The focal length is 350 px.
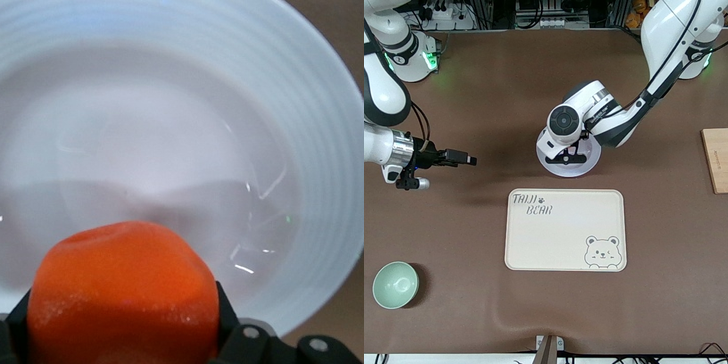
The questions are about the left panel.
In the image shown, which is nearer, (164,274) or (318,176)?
(164,274)

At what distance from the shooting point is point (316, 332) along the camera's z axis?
0.23 meters

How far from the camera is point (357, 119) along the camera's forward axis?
0.14 m

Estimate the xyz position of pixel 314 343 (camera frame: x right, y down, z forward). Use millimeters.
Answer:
(40, 49, 108)

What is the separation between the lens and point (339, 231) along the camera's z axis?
0.16 m

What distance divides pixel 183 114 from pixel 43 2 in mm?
68

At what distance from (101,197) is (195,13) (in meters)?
0.09

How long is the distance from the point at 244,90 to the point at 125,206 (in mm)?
77

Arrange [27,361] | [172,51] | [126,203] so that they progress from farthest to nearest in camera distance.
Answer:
[126,203] > [172,51] > [27,361]

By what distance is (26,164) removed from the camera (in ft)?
0.52

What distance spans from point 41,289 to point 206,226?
8.6cm

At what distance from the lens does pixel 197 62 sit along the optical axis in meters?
0.14

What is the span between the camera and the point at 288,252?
17.6 centimetres

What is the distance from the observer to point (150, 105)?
14.7 centimetres

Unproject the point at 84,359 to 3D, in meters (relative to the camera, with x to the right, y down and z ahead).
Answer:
(-0.032, 0.058, 0.110)

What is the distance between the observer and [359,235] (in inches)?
6.21

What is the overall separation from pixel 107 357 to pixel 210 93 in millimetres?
106

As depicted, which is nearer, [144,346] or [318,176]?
[144,346]

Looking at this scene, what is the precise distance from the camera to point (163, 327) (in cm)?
11.3

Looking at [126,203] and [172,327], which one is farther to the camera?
[126,203]

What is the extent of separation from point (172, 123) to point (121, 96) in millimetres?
25

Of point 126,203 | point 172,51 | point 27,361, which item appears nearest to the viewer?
point 27,361

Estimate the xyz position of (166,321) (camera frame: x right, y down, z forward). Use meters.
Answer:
(-0.005, 0.046, 0.113)
